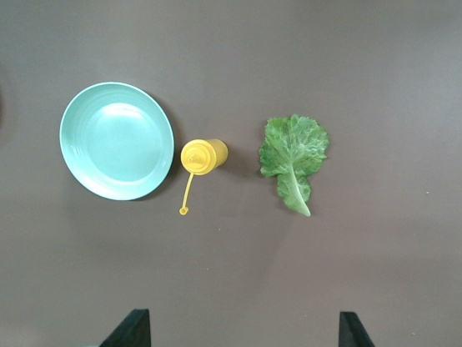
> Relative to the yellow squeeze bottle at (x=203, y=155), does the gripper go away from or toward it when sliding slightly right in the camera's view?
away from
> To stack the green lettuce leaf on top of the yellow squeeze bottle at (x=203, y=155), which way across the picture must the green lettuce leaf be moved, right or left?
left
